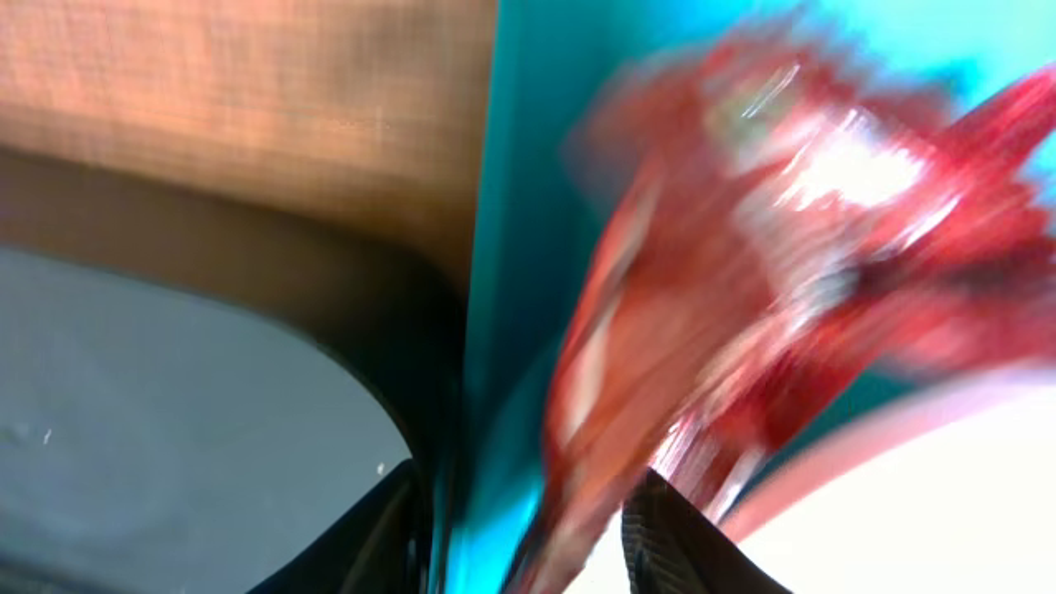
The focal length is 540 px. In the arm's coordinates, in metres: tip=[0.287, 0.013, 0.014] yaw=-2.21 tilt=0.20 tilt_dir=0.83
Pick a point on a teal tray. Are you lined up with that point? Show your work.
Teal tray: pixel (566, 40)
Going straight down, the gripper lands at: (534, 452)
Offset right in the picture ~ 0.001 m
Offset up in the picture ~ 0.072 m
Picture right, in the arm's axes = (cos(yaw), sin(yaw)) = (cos(-2.21), sin(-2.21)) = (-0.597, -0.803)
Picture up, in the arm's axes = (-sin(yaw), cos(yaw)) = (0.803, -0.597)
Move = offset right * picture right + offset up * picture up = 0.001 * (-0.597, -0.803) + 0.072 * (0.803, -0.597) = (0.057, -0.044) m
New position = tip + move = (0.287, 0.013) + (0.057, -0.044) = (0.344, -0.031) m
Length of the move = sqrt(0.057**2 + (-0.044)**2) = 0.072 m
Lined up (within 0.02 m)? 0.072 >= 0.02, so no
